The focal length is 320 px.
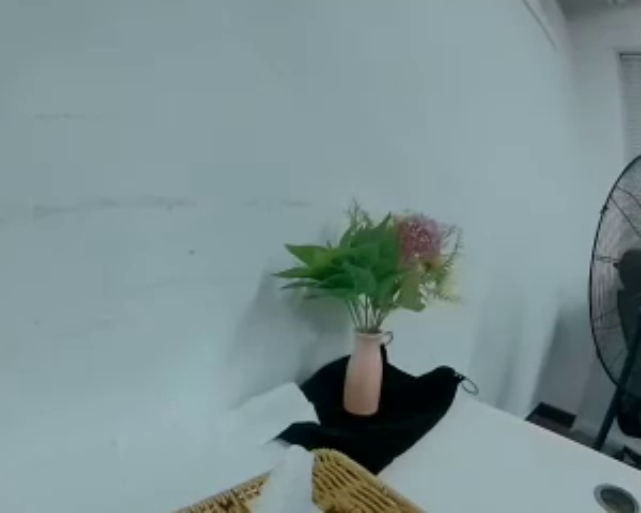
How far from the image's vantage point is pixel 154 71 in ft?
1.220

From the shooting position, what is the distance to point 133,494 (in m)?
0.241

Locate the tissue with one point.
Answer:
[285, 484]

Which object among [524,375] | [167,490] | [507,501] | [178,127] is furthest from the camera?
[524,375]

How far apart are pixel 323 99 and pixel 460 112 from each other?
46.9cm

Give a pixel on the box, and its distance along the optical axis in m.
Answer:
(385, 507), 0.162 m

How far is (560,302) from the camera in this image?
1.828m

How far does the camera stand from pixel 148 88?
1.205 feet

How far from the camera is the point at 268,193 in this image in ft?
1.567

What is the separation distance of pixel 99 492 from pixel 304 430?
261 mm

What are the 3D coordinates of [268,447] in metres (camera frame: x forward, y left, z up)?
(0.348, 0.061, -0.235)

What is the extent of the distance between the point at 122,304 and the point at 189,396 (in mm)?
160

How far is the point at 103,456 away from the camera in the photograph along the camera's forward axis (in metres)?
0.291

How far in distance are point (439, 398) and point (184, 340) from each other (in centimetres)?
40.9

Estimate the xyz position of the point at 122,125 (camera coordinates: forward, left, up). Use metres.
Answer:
(0.348, 0.221, 0.169)

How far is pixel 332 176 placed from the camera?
0.557 m

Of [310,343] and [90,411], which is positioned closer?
[90,411]

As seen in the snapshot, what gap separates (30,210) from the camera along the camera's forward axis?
0.280 metres

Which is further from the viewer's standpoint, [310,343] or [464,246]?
[464,246]
